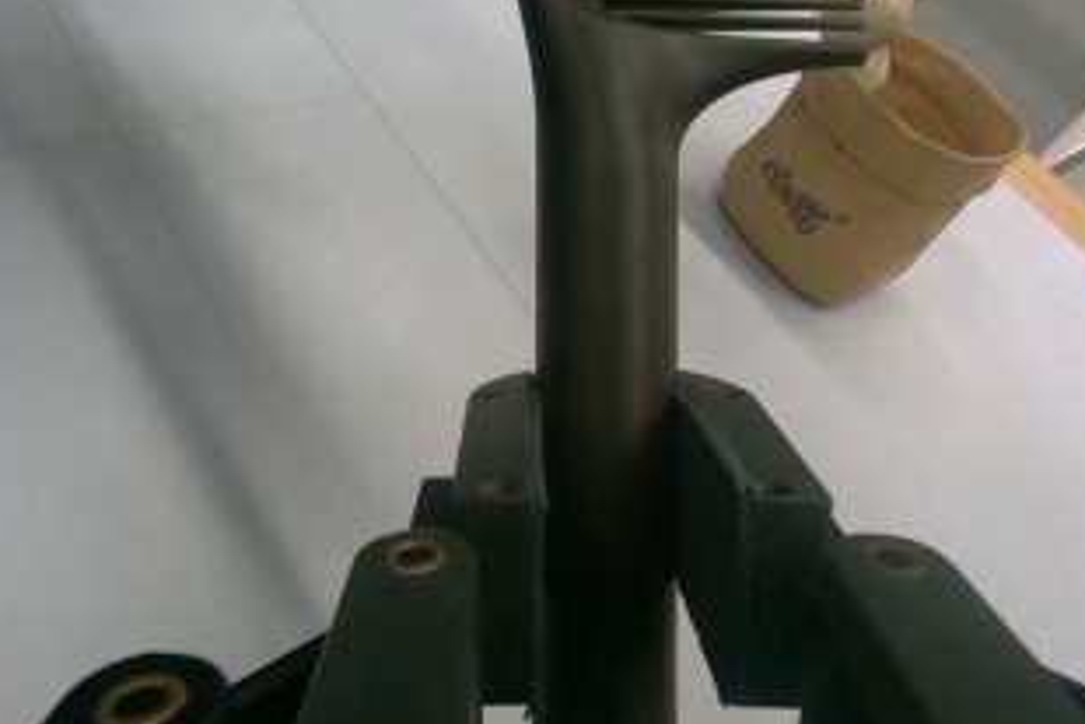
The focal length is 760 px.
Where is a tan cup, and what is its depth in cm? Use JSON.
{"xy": [859, 173], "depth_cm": 25.9}
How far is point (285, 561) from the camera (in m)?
0.192
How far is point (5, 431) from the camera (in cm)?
19.1
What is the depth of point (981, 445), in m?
0.284
